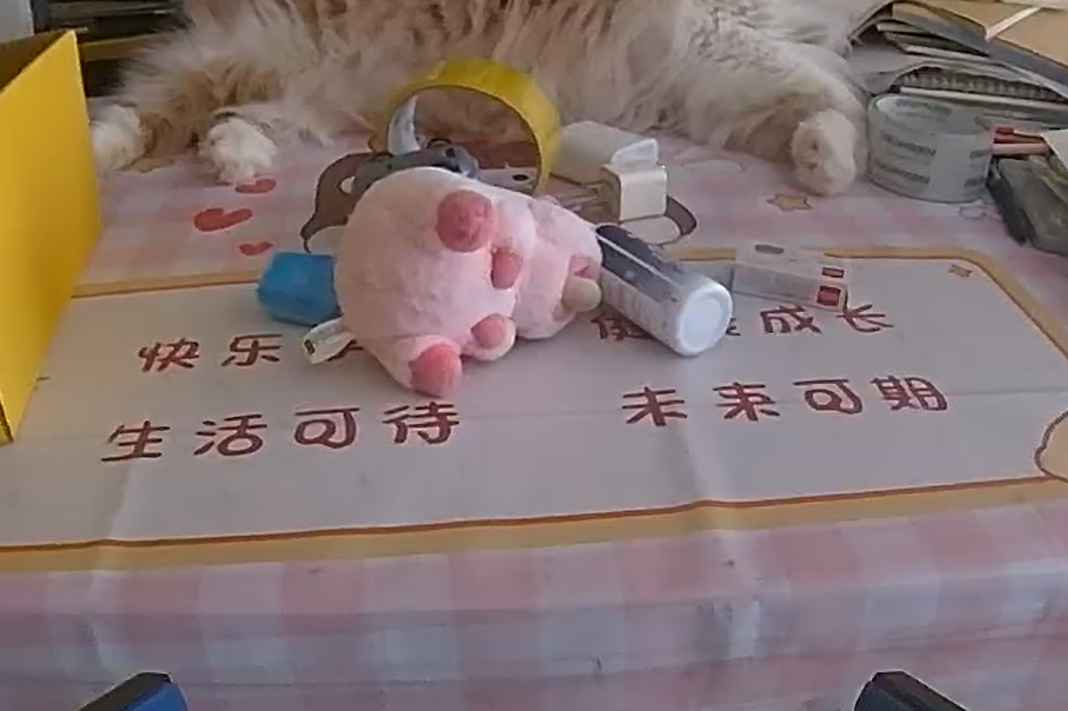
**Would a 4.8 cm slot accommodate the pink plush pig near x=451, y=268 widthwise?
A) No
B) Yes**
A) No

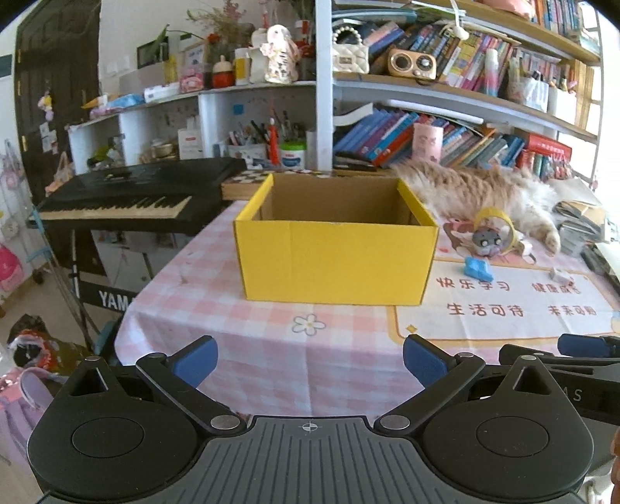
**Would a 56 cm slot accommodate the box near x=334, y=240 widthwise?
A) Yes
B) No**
A) Yes

